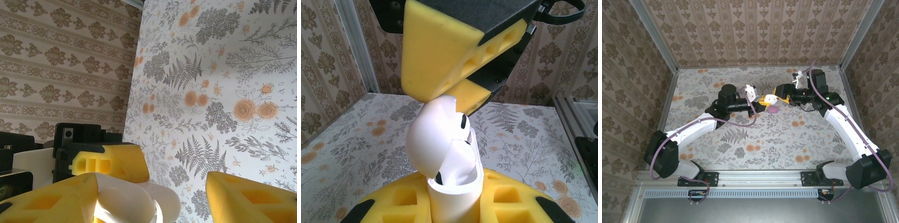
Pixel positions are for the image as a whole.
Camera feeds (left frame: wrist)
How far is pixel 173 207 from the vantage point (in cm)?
10.2

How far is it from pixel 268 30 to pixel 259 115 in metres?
0.16

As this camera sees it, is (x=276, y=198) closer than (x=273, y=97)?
Yes

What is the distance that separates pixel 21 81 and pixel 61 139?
1.950 ft

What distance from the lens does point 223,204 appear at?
0.07 meters

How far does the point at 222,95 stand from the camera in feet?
1.28

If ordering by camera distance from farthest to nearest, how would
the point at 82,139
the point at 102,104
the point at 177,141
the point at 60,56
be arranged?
the point at 102,104 → the point at 60,56 → the point at 177,141 → the point at 82,139

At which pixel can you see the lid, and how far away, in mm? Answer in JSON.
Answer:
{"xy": [125, 202], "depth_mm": 90}

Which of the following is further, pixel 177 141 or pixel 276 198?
pixel 177 141

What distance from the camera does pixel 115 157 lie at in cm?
13.1

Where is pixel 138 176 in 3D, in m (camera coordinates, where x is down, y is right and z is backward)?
(0.049, -0.008, -0.134)

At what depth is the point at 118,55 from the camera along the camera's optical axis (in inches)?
31.35

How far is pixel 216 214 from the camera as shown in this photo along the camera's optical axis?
8.3 centimetres

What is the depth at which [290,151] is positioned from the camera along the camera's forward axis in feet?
0.91

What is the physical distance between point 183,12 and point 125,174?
533mm

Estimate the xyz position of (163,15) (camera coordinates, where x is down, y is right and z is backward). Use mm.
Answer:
(-329, 47, -615)

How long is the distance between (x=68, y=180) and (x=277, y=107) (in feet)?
1.09

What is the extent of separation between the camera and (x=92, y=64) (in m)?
0.74
